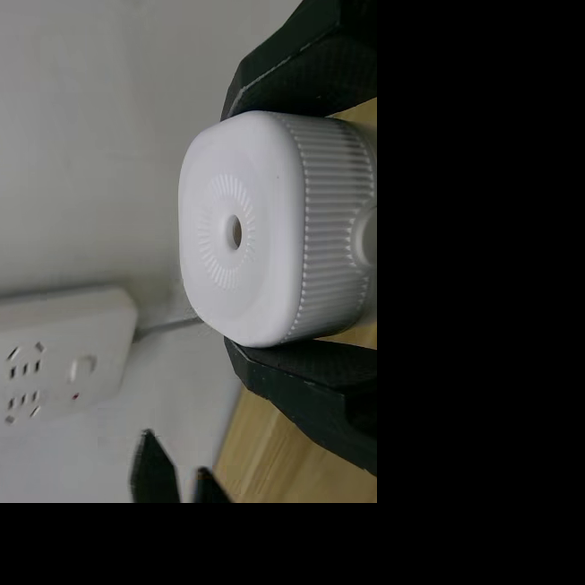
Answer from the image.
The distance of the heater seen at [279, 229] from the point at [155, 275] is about 0.194 metres.
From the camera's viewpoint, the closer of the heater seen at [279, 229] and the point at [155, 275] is the heater seen at [279, 229].
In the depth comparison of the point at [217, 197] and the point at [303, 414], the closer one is the point at [303, 414].
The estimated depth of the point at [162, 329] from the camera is 0.285 metres.
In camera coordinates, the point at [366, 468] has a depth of 0.054 metres.
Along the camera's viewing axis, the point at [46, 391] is 0.216 metres out.
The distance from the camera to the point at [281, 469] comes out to 0.373 metres.
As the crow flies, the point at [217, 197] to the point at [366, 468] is 0.065 metres.
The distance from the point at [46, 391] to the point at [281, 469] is 0.293 metres.
